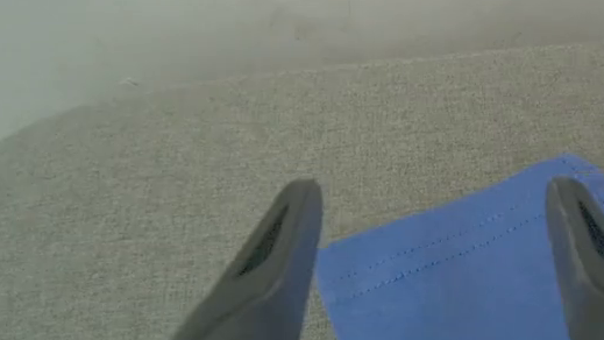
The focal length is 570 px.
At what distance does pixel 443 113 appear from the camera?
9.78 inches

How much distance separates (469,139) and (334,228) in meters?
0.067

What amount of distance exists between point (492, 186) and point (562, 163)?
3.0 cm

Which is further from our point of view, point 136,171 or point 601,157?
point 136,171

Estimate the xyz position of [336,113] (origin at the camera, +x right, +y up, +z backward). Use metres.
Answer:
(0.016, 0.026, -0.267)

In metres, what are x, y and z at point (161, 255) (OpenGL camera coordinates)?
(-0.052, -0.032, -0.246)

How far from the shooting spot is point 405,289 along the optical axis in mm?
204

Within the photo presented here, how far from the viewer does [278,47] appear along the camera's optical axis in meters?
0.396

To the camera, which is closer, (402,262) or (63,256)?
(402,262)

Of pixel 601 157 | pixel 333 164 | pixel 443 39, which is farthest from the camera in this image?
pixel 443 39

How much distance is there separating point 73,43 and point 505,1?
281 millimetres

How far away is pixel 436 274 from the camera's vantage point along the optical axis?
0.667 feet

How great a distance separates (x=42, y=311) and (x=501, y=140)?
189mm

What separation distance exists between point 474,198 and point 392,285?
0.149 feet

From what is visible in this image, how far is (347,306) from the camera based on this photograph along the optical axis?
0.684ft

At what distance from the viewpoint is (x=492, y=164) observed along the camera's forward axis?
0.731 ft

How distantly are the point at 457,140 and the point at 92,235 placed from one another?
154 mm

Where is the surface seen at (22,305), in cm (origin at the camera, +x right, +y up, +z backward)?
(-10.3, -5.1, -25.5)

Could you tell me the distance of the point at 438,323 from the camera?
19.4cm

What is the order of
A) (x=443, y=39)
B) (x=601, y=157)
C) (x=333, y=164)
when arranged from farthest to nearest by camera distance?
(x=443, y=39) > (x=333, y=164) > (x=601, y=157)

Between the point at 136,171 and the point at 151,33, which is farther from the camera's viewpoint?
the point at 151,33

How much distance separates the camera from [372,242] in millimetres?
219

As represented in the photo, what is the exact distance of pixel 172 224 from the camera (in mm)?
254
